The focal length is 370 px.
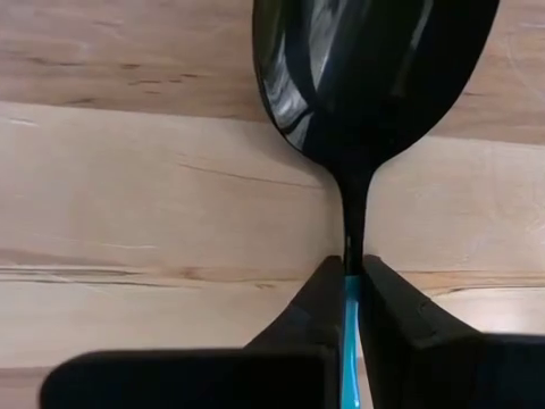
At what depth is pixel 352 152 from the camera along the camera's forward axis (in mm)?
79

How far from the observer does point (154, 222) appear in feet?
0.270

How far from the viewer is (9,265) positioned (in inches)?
3.58

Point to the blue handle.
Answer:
[348,324]

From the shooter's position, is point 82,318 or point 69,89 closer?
point 69,89

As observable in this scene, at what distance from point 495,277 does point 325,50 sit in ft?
0.247

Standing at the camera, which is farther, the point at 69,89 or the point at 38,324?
the point at 38,324

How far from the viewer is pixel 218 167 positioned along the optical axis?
0.254 ft

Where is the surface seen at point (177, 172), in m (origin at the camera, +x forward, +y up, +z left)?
(0.081, 0.007, 0.020)

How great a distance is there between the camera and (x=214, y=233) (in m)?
0.085

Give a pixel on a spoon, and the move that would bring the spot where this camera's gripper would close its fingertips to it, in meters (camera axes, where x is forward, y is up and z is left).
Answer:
(362, 68), offset (-0.035, 0.046, 0.004)

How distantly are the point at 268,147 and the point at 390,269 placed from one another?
0.137 feet

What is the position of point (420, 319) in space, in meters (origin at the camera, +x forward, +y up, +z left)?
(0.063, -0.020, -0.026)

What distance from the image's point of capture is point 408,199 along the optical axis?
0.081m

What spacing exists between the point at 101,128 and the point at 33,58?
1.6cm

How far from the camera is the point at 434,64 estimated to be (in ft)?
0.233

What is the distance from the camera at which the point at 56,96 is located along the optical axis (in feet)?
0.247

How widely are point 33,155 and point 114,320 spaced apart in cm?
4.3
